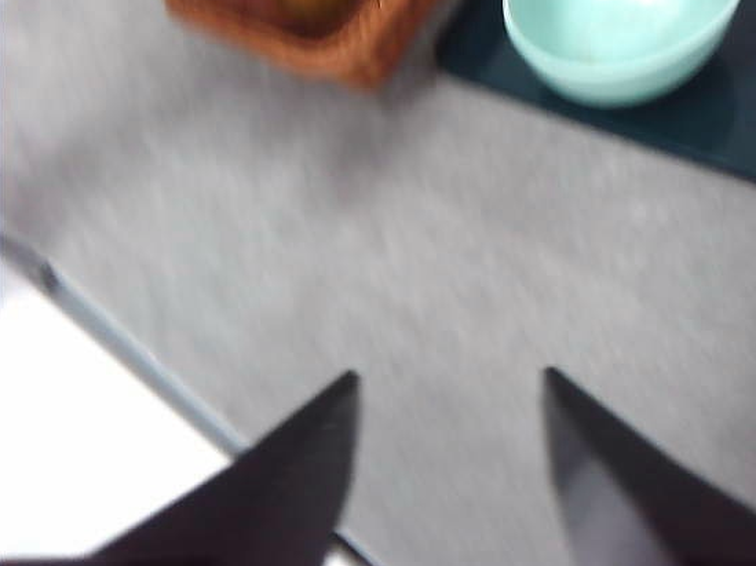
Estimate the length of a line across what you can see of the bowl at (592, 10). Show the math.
Real span ≈ 11.3 cm
Edges: (503, 10), (736, 10)
Span in pixels = 736 − 503 = 233 px
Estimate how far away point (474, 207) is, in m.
0.359
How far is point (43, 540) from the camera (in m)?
0.364
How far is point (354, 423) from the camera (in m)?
0.115
